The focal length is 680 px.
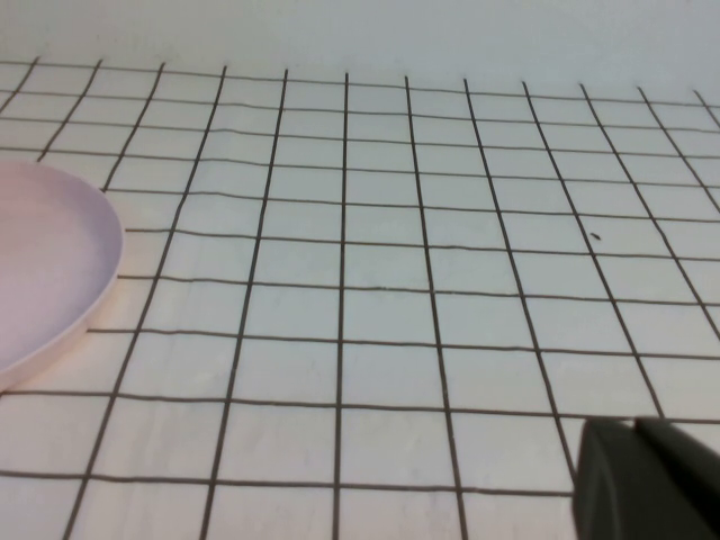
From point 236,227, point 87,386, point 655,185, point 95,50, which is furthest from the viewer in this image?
point 95,50

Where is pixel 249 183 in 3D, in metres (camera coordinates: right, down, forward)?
(-0.069, -0.064, 0.464)

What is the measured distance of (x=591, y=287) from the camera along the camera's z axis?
0.41 meters

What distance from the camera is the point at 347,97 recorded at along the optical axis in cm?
56.4

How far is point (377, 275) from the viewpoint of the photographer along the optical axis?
1.328 feet

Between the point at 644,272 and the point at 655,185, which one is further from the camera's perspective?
the point at 655,185

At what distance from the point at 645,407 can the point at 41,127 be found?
1.443 ft

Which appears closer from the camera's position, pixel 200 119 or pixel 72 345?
pixel 72 345

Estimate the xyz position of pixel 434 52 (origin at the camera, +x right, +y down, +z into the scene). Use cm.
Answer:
(7.1, -19.3, 58.2)

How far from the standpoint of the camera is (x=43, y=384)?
1.088 ft

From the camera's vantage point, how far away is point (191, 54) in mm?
576

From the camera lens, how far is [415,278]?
1.329 feet

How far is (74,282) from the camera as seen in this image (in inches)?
14.92

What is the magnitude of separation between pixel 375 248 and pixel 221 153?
14.6cm

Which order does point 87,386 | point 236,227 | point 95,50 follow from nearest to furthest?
point 87,386
point 236,227
point 95,50

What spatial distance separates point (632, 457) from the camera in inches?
3.75

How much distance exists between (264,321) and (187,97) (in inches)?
10.05

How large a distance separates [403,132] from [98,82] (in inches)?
9.79

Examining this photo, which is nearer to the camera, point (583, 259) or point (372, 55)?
point (583, 259)

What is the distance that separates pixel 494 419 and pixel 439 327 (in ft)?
0.20

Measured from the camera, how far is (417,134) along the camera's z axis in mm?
532

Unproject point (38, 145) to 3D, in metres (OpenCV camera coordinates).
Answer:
(-0.218, -0.092, 0.479)

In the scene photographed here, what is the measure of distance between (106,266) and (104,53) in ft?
0.89
